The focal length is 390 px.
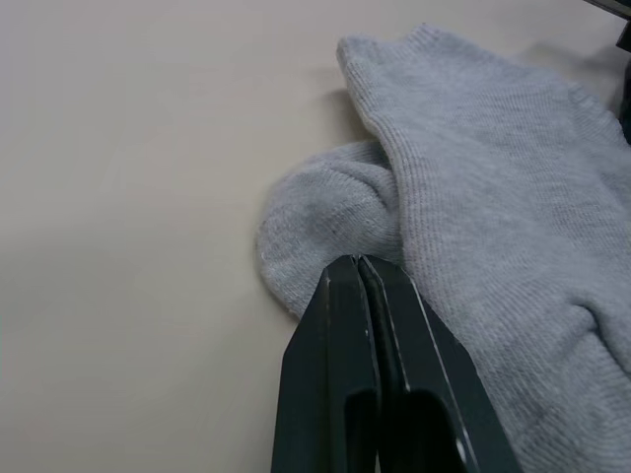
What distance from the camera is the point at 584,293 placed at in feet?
0.302

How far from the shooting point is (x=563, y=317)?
8.4cm

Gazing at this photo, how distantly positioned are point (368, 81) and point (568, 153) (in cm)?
8.0

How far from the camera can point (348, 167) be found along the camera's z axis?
105 mm

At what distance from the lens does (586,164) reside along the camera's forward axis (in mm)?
139

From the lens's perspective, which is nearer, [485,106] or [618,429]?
[618,429]

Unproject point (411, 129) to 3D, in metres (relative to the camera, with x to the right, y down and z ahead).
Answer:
(0.029, -0.032, 0.115)

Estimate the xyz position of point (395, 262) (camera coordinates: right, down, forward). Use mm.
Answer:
(20, 7, 95)

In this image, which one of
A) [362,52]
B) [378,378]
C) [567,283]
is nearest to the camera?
[378,378]

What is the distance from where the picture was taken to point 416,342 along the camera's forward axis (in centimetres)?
6.3

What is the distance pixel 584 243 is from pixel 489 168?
37 millimetres

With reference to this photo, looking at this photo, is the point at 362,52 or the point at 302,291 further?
the point at 362,52

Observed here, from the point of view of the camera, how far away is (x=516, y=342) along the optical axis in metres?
0.078

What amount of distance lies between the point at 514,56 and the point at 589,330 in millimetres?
128

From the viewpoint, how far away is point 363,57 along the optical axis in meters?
0.134

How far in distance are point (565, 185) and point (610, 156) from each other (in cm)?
3.3

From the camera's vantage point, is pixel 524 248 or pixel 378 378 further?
pixel 524 248

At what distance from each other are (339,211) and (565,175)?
9.0cm

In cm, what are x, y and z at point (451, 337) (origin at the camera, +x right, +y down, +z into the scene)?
(2.4, 1.8, 6.6)

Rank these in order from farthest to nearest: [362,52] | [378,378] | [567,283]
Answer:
[362,52] → [567,283] → [378,378]

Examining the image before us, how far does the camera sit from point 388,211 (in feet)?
0.327

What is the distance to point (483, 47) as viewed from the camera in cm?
16.1

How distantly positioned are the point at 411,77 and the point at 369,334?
0.111 metres
